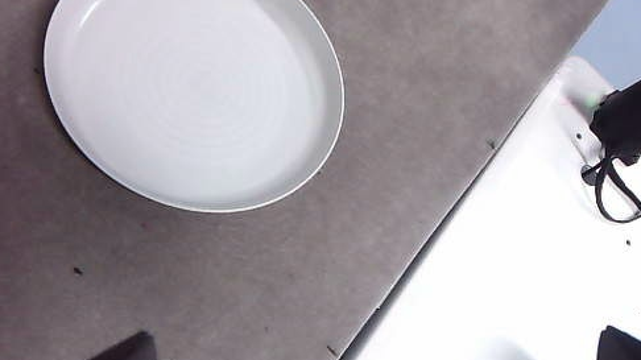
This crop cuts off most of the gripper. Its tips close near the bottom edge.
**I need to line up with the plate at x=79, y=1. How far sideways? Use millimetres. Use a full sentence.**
The arm's lateral step to align the jaws with the plate at x=79, y=1 is 184 mm left.

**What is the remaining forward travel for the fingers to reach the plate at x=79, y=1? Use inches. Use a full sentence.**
Along the gripper's pointing direction, the plate at x=79, y=1 lies ahead of the fingertips by 11.1 in.

